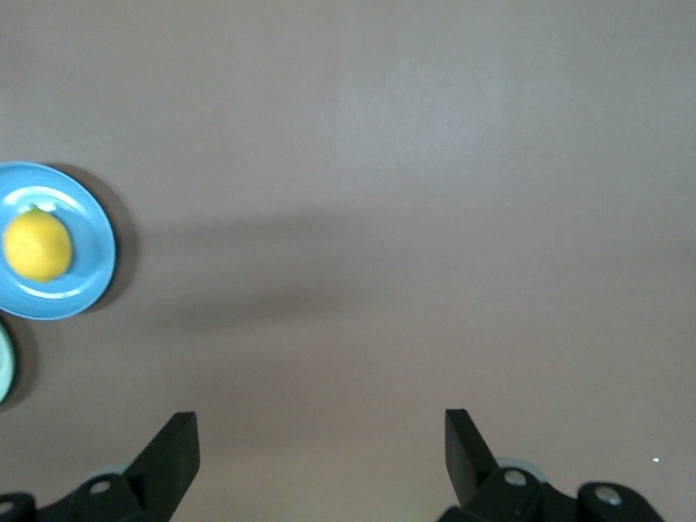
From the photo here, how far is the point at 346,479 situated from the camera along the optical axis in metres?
0.620

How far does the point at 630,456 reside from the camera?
2.025ft

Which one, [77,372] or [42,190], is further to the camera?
[77,372]

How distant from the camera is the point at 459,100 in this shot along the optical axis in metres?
0.504

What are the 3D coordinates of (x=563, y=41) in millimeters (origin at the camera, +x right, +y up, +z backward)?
(251, 260, -491)

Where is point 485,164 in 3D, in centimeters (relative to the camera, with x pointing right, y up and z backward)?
(16.7, 12.2, -52.1)

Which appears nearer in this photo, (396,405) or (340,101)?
(340,101)

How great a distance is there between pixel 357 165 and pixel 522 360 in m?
0.348

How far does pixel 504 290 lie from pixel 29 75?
640 mm

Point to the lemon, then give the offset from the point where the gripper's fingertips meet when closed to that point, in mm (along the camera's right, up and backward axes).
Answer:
[39, 245], offset (-346, 80, -314)

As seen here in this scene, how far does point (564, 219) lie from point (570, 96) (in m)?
0.149

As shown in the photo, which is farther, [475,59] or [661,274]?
[661,274]

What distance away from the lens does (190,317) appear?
0.561m

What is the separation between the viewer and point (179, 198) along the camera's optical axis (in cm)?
52.6

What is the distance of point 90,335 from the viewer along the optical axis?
565 millimetres

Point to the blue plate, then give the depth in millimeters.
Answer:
(92, 278), 535 millimeters

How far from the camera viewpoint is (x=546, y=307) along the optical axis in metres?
0.563

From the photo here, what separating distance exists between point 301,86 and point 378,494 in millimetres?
580

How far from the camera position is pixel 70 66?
0.491 meters
